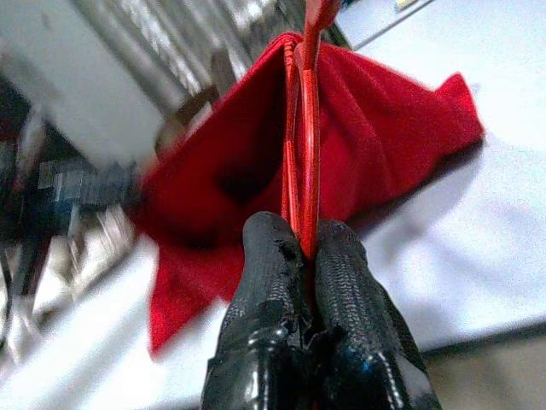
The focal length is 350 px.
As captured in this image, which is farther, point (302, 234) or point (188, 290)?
point (188, 290)

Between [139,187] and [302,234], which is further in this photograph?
[139,187]

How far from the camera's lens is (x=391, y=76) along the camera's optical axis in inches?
9.69

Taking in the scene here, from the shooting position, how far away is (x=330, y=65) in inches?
8.24

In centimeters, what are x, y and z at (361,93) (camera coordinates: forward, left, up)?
(23.8, -6.2, 7.5)

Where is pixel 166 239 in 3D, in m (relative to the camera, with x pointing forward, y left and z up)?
(0.243, 0.073, -0.027)

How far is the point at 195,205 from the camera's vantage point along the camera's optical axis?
0.788 feet

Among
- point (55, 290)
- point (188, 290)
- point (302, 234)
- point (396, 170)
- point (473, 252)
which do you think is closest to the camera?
point (302, 234)

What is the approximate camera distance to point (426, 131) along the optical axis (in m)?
0.255

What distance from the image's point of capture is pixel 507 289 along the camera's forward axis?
17.9 cm

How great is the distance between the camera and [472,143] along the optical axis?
274mm

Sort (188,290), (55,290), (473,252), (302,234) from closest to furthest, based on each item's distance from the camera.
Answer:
(302,234) < (473,252) < (188,290) < (55,290)

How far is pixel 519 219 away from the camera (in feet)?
0.677

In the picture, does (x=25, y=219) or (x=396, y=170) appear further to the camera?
(x=396, y=170)

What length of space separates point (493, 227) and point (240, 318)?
0.208 meters

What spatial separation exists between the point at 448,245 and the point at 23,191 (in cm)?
26.4

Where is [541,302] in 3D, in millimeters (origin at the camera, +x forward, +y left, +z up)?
(166, -130, -49)

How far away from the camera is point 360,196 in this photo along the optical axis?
0.845 feet

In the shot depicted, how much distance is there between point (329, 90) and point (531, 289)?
154 millimetres

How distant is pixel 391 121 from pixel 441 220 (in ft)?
0.256

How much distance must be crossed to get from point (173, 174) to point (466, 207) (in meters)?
0.198

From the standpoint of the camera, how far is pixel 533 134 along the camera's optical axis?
9.90 inches

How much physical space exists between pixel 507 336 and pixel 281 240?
156mm
